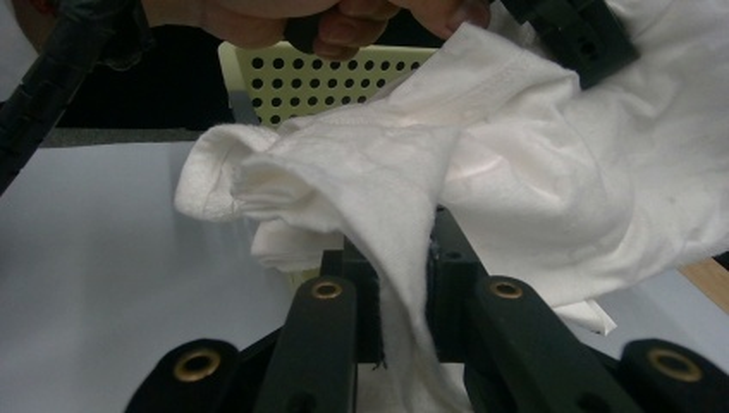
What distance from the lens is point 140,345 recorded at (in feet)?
0.602

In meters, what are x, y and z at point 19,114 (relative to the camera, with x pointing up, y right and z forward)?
(0.028, -0.105, 0.114)

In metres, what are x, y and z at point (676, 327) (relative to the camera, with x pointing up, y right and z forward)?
(-0.089, 0.229, 0.271)

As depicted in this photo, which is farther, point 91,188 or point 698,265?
point 698,265

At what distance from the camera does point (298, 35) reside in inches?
6.53

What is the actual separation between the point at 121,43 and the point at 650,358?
0.517 ft

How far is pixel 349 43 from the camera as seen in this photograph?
167 mm

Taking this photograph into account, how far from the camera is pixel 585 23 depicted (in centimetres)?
12.6

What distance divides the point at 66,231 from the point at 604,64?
27.9 centimetres

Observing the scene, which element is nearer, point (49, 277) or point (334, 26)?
point (334, 26)

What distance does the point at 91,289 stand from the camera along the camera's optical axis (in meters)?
0.197

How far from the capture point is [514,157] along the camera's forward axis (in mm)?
113

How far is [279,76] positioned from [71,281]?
0.608 feet

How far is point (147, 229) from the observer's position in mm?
231

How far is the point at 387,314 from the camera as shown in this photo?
8.1 cm

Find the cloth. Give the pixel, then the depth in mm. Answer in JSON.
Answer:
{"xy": [480, 172], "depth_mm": 108}

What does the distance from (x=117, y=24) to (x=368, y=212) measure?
0.101 m
